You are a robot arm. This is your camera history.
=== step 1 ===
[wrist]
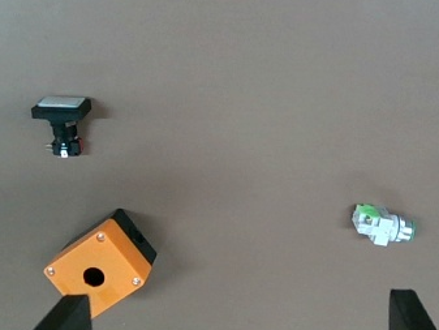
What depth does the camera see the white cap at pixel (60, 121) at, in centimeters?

52.5 centimeters

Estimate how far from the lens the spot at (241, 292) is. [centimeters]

60.0 centimeters

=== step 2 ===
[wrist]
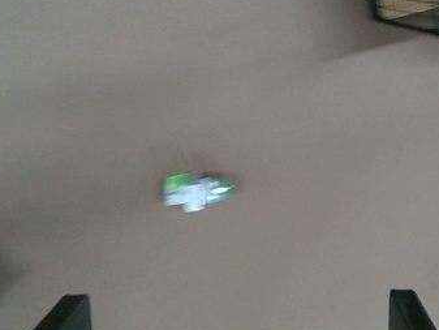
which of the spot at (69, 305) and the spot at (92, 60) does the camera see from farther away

The spot at (92, 60)

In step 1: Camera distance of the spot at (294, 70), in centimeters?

51.8 centimeters

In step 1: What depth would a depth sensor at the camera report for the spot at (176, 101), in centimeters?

53.9 centimeters

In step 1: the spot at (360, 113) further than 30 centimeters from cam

Yes

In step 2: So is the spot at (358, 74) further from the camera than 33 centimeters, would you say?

Yes

